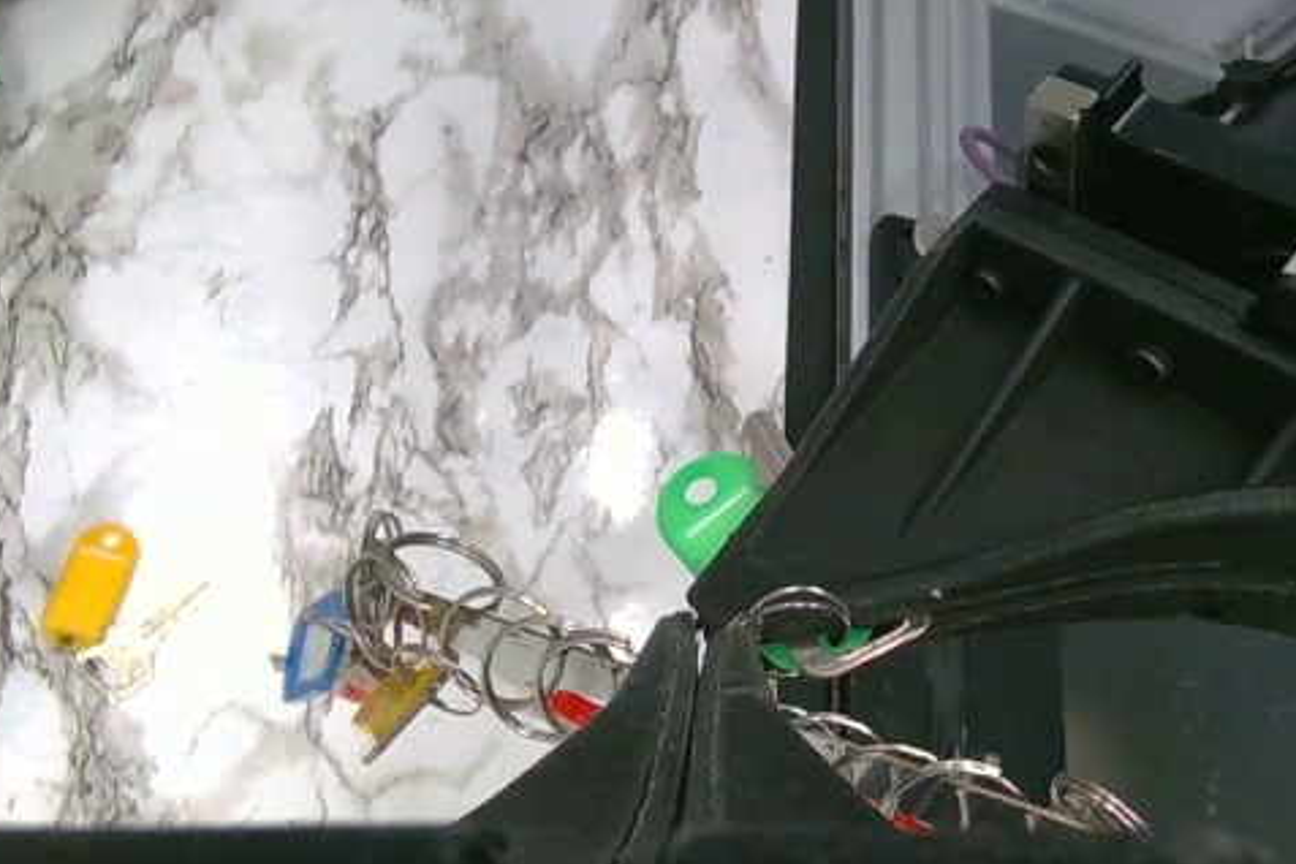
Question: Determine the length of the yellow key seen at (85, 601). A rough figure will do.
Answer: 48 millimetres

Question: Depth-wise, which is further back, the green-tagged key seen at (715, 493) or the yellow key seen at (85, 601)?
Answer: The yellow key

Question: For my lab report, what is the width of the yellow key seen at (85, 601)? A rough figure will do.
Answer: 23 millimetres

